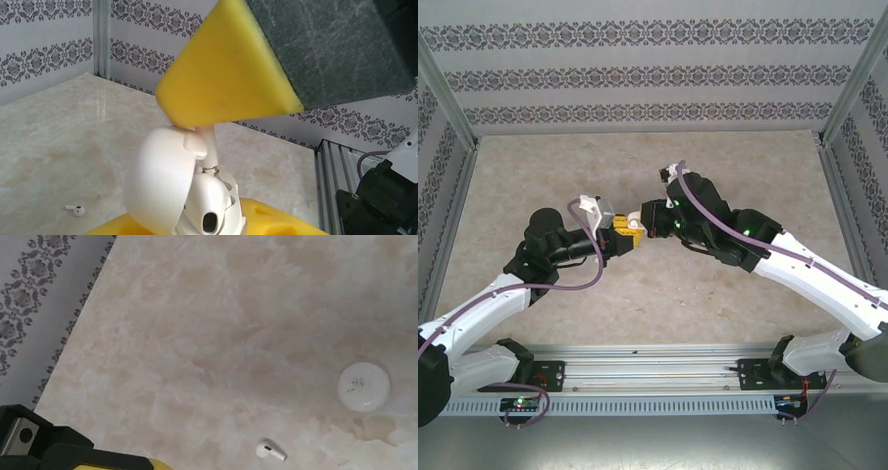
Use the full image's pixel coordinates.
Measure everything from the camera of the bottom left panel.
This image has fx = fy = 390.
<question>How far is the marble tabletop @ (320,251) away from the flat round white disc @ (365,387)? Reply in plain English.</question>
<answer>They're about 19.6 centimetres apart.</answer>
<question>I'm curious how wide the flat round white disc @ (365,387) is. Reply in plain English.</question>
<answer>Just about 4.8 centimetres.</answer>
<question>Which is nearer in depth, the marble tabletop @ (320,251) or the flat round white disc @ (365,387)? Reply in plain English.</question>
<answer>The flat round white disc.</answer>
